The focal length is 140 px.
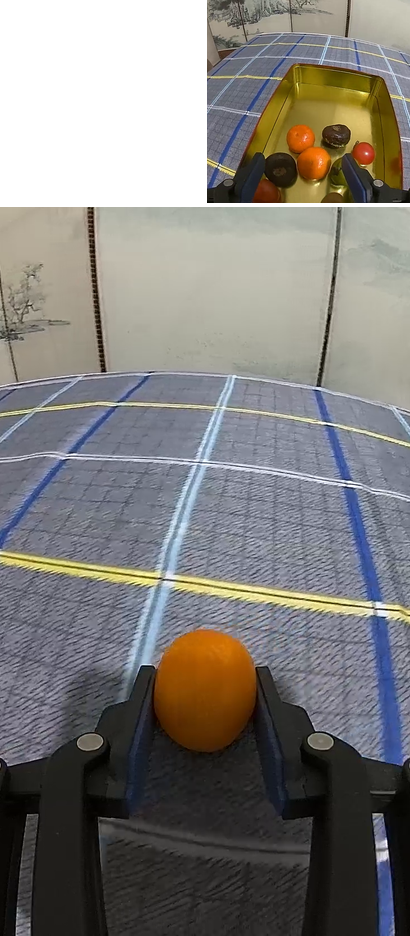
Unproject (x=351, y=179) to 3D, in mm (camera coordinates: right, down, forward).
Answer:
(31, 54, 84)

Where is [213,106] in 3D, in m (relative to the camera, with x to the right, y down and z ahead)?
(-0.207, 0.006, 0.252)

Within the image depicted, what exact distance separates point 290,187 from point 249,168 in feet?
0.300

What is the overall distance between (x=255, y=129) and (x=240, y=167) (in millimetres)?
48

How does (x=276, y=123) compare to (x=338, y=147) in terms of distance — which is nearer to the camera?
(x=338, y=147)

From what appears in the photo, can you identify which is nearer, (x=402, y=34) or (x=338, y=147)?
(x=338, y=147)

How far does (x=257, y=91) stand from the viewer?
0.279 m

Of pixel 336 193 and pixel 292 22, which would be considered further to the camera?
pixel 292 22

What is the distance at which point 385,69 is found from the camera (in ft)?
1.165

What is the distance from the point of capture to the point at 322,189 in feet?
0.477

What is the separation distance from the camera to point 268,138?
19.6cm

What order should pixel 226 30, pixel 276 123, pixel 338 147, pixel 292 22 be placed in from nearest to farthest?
pixel 338 147 → pixel 276 123 → pixel 292 22 → pixel 226 30

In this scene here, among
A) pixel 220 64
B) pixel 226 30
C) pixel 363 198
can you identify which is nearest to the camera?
pixel 363 198

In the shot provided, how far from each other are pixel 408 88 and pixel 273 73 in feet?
1.140

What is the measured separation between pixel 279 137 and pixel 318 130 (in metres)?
0.060

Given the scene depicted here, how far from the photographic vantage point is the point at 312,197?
0.138m

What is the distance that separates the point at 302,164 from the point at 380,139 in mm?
133

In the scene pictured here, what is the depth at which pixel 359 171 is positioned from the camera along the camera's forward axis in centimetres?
8.2

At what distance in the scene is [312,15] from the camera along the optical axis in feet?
2.869

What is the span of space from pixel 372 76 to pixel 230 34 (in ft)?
4.889

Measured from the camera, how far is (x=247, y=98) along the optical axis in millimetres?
265

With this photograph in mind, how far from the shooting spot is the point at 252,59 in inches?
15.47

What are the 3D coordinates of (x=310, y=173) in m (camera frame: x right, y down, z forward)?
(0.003, 0.079, 0.138)
